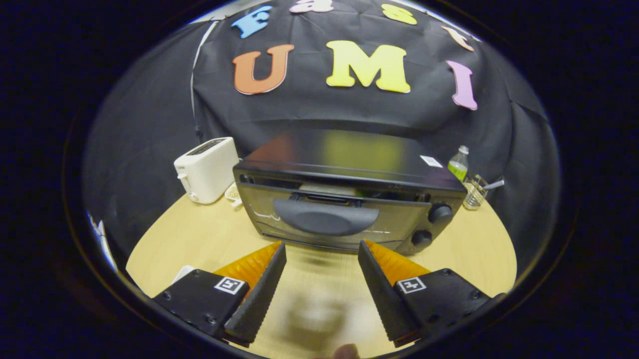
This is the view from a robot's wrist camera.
The actual distance between the toaster oven near (344, 199) and the white pop-up toaster near (207, 169) is close to 384 mm.
Out of the toaster oven near (344, 199) and the spot at pixel (451, 233), closest to the camera is the toaster oven near (344, 199).
The distance from the camera to the small white sticker near (431, 161) is 232 mm.
From the look of it, the white pop-up toaster near (207, 169) is 359 mm from the camera.
